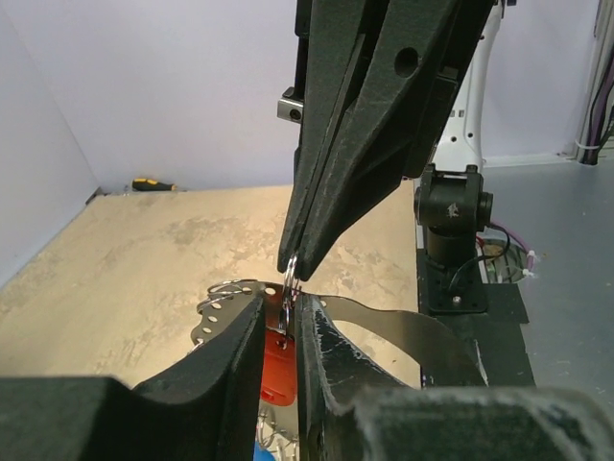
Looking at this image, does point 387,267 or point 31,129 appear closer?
point 387,267

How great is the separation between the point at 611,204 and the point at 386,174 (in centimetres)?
61.5

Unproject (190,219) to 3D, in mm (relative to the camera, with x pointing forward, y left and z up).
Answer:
(800, 226, 21)

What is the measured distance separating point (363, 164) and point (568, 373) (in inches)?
16.06

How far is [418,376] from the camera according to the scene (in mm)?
459

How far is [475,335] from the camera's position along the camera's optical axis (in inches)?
18.92

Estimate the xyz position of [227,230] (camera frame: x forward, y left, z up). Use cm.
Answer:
(74.6, 14.3, -0.1)

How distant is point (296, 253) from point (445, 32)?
3.72 inches

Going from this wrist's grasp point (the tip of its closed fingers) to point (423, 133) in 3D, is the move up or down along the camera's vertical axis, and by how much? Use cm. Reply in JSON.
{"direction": "up", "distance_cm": 6.8}

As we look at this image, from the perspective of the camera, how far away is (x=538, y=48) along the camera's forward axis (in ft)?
2.158

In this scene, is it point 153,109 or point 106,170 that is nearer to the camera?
point 153,109

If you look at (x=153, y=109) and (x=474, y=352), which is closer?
(x=474, y=352)

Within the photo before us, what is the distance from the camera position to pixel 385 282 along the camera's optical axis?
1.899 feet

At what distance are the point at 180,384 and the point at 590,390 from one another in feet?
1.544

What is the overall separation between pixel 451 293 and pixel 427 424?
528 mm

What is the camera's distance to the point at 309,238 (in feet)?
0.475

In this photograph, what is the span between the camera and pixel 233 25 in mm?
720

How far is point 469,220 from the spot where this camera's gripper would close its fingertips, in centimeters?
39.4

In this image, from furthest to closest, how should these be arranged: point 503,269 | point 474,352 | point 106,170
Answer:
point 106,170 > point 503,269 > point 474,352

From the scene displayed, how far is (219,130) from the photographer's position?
2.795ft

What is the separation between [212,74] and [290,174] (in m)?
0.249

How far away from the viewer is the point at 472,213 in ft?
1.566

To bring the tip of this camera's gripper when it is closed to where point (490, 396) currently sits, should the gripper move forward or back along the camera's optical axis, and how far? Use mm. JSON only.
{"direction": "back", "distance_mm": 114}

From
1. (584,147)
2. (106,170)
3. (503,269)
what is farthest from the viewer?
(106,170)

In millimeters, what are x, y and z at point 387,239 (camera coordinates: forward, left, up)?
(652, -126, -14)

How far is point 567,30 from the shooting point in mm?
636

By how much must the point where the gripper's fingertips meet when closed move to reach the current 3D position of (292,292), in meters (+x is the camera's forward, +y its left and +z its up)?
(0.002, -0.002, 0.003)
